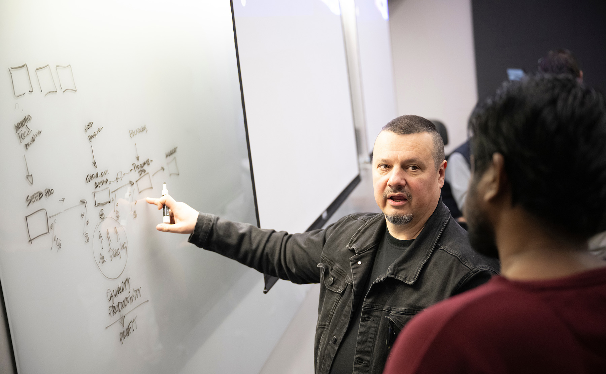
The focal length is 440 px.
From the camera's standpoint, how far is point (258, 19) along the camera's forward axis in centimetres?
176

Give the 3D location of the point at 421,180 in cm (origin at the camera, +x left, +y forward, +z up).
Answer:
(-34, 126, 2)

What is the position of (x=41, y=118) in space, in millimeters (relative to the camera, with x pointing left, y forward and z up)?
(548, 914, 144)

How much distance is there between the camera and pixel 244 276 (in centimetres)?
172

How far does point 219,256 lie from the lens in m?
1.56

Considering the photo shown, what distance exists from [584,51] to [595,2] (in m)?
0.54

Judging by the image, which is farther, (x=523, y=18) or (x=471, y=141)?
(x=523, y=18)

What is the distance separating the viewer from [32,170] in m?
0.89

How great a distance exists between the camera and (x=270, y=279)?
66.9 inches

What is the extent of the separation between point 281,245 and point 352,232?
0.80ft

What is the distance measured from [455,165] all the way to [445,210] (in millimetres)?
1565

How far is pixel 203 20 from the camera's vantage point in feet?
4.99

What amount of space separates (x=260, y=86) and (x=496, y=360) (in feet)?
4.84

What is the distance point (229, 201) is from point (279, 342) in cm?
82

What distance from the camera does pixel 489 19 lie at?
17.6 feet

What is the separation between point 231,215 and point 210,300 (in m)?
0.31

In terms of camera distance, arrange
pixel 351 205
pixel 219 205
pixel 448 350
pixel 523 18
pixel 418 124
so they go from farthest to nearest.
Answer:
pixel 523 18 → pixel 351 205 → pixel 219 205 → pixel 418 124 → pixel 448 350

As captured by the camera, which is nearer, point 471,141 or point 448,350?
point 448,350

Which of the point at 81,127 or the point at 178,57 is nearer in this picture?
the point at 81,127

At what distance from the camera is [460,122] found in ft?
19.0

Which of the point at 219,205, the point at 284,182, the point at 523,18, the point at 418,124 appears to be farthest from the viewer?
the point at 523,18

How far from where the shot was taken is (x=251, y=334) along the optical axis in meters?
1.74

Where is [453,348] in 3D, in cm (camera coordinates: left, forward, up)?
(-17, 49, -18)
